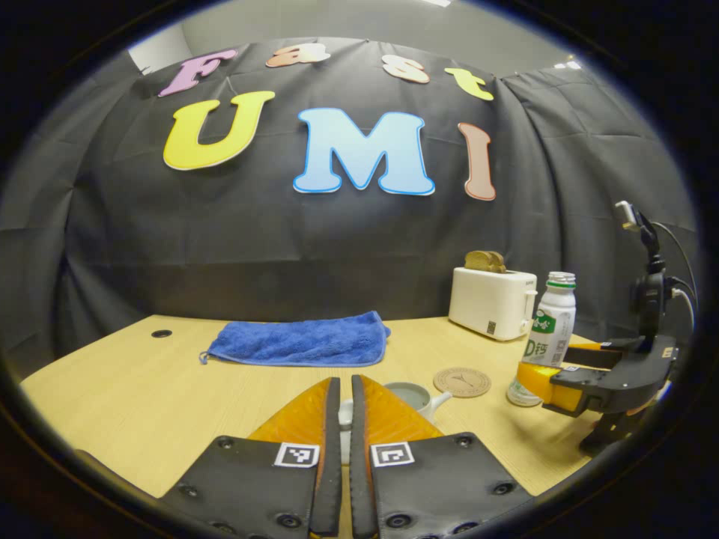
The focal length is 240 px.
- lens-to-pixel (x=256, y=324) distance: 52.3 centimetres
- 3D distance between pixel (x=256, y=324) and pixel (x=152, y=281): 38.8 centimetres
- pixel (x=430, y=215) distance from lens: 67.5 centimetres
